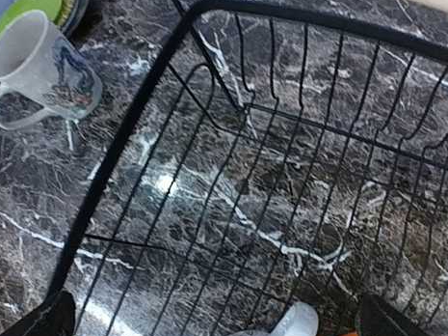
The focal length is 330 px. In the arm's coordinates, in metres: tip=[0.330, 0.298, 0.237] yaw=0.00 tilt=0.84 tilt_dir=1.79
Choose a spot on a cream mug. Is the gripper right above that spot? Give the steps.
Cream mug: at (33, 61)
Going straight down, the gripper lands at: (271, 284)
Gap right in the picture ≈ -0.214 m
Gap up in the picture ≈ 0.205 m
Picture right, in the arm's axes = (cos(yaw), sin(yaw)) = (cos(0.00), sin(0.00)) = (1.000, 0.000)
Picture up, in the arm's axes = (-sin(yaw), cos(yaw)) = (0.000, 1.000)
Move = gap right × picture right + gap up × picture up = -0.214 × (1.000, 0.000) + 0.205 × (0.000, 1.000) = (-0.214, 0.205) m
New position = tip + move = (0.330, 0.298) + (-0.214, 0.205) = (0.116, 0.503) m
Length of the move = √((-0.214)² + 0.205²) = 0.296 m
Lined up (within 0.02 m)? 0.296 ≥ 0.02, so no
